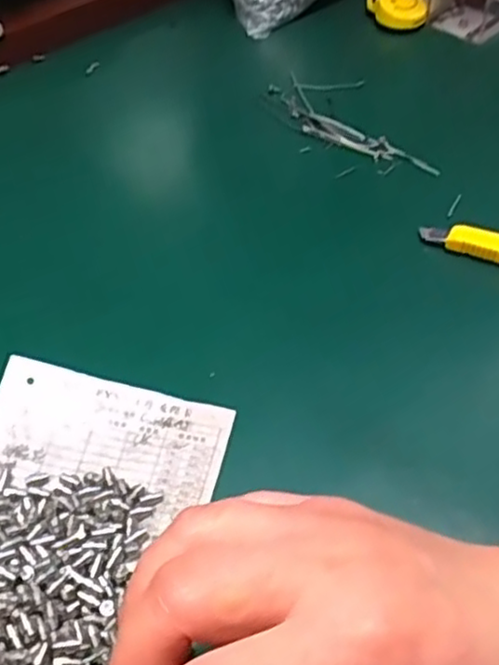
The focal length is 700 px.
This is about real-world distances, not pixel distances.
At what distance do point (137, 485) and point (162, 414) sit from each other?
4.0cm

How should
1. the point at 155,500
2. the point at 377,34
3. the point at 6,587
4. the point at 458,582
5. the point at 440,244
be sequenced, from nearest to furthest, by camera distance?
the point at 458,582 < the point at 6,587 < the point at 155,500 < the point at 440,244 < the point at 377,34

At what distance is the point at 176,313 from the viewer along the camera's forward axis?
0.505 metres

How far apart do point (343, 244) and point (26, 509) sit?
264 mm

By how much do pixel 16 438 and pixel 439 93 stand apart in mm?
471

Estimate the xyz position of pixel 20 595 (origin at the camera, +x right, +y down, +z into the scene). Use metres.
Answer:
(-0.086, 0.099, 0.258)

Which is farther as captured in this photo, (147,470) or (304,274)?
(304,274)

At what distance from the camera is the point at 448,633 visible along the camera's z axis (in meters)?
0.170

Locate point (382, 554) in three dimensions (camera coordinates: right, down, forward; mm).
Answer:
(35, 58, 180)

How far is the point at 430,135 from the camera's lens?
0.636 meters

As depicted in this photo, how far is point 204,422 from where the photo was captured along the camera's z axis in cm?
32.7

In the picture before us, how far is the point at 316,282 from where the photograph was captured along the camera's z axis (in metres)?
0.476

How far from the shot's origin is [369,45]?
0.652 m

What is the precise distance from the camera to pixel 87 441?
0.322 metres

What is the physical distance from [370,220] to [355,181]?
31 mm

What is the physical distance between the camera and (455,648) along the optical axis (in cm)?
16.9

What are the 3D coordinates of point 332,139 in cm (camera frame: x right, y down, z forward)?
(5.8, -13.4, 49.8)

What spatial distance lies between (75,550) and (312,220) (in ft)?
0.921

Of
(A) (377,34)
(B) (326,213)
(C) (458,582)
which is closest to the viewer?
(C) (458,582)

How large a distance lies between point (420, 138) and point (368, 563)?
542 millimetres

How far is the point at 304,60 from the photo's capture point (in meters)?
0.700

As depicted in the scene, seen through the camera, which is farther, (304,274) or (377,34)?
(377,34)

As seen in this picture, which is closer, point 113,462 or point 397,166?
point 113,462
